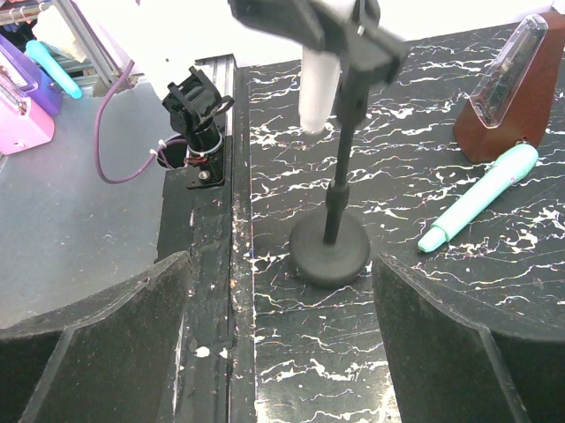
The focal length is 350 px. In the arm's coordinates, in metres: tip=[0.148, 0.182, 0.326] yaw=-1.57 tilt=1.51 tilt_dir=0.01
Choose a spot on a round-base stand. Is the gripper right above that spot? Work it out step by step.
Round-base stand: pixel (332, 266)
Going straight down, the gripper lands at: (316, 393)
Error right in the picture ≈ 0.030 m
Error up in the picture ≈ 0.141 m
Picture right, in the arm's axes = (cos(yaw), sin(yaw)) = (cos(-1.57), sin(-1.57)) = (0.001, -1.000)
Picture up, in the arm's axes = (-sin(yaw), cos(yaw)) = (1.000, 0.001)
Move = error right × picture right + error up × picture up = 0.030 × (0.001, -1.000) + 0.141 × (1.000, 0.001) = (0.141, -0.030) m
Target = tip + move = (0.148, 0.182) + (0.141, -0.030) = (0.289, 0.152) m
Distance to move = √(0.141² + (-0.030)²) = 0.144 m
Lined up (within 0.02 m)? 0.144 ≥ 0.02, so no
